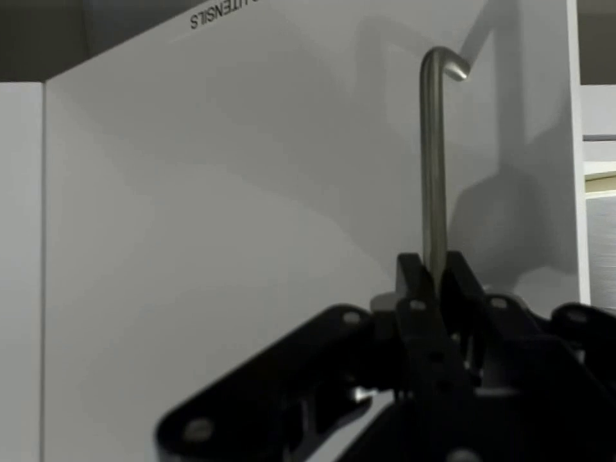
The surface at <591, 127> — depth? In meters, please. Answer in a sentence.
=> That's 0.403 meters.
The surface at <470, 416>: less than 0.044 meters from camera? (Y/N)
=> N
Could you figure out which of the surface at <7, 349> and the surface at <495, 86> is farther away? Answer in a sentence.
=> I'd go with the surface at <7, 349>.
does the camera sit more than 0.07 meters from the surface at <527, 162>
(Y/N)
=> Y
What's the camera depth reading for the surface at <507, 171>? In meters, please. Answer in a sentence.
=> I'd say 0.185 meters.
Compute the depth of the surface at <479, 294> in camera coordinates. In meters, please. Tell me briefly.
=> Looks like 0.131 meters.
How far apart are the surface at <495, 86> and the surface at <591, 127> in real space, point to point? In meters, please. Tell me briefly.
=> Just about 0.280 meters.
